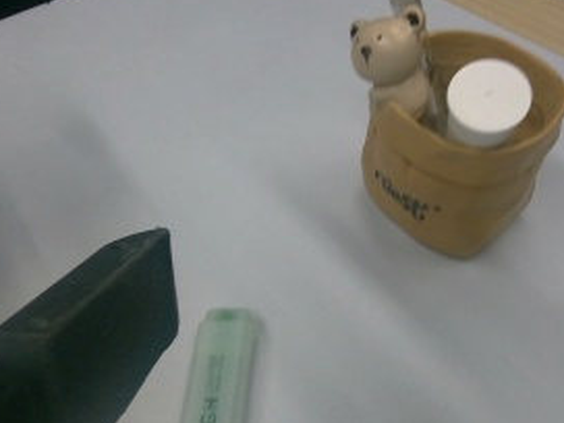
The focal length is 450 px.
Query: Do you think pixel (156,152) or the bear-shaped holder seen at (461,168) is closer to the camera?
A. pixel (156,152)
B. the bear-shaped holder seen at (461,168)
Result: B
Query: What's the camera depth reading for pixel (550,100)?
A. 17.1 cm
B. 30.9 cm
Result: A
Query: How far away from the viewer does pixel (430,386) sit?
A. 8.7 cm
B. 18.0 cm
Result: B
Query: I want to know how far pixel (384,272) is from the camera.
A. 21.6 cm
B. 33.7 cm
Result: A
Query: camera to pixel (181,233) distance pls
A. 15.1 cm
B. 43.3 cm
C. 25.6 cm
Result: C
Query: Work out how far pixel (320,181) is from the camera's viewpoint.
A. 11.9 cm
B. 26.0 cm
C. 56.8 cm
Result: B
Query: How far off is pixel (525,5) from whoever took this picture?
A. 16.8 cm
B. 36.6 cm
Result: B
